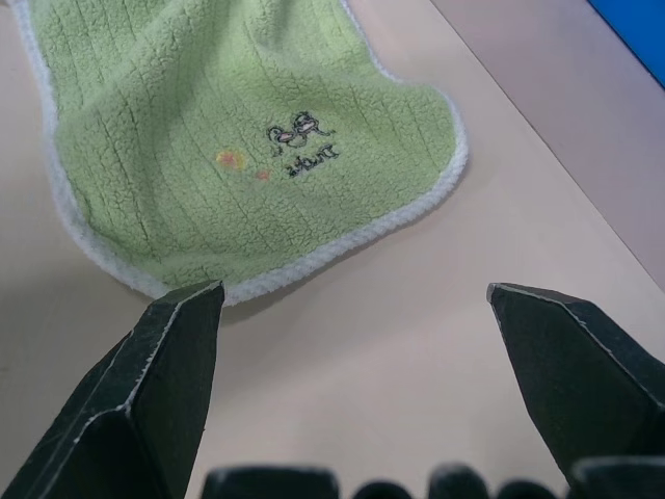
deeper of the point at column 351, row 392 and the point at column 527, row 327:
The point at column 351, row 392
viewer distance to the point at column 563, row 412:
7.5 cm
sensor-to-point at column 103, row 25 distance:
23.2 cm
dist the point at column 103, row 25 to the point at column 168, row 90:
6.2 cm
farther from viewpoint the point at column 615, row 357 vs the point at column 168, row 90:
The point at column 168, row 90
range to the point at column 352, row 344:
19.2 cm
